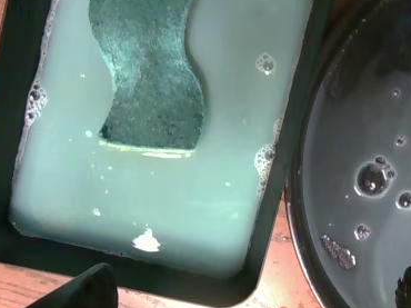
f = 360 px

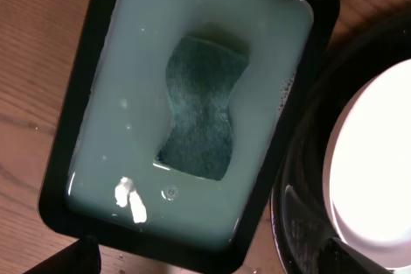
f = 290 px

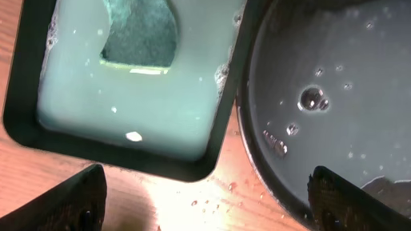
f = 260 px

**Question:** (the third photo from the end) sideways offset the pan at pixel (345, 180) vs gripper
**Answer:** right: 6.6 cm

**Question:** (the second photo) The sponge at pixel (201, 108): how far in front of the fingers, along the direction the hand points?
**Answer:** 16.7 cm

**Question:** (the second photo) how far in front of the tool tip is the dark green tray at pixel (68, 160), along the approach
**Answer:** 16.5 cm

